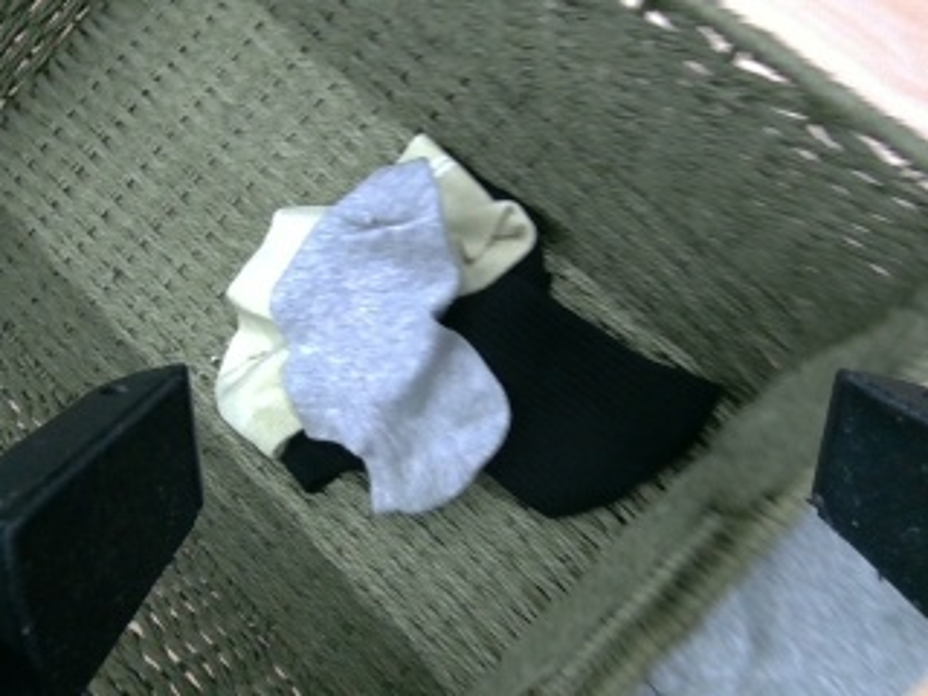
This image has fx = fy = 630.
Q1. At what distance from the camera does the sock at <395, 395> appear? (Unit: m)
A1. It's about 0.225 m away.

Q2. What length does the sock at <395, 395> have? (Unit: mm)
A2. I'd put the sock at <395, 395> at 116 mm.

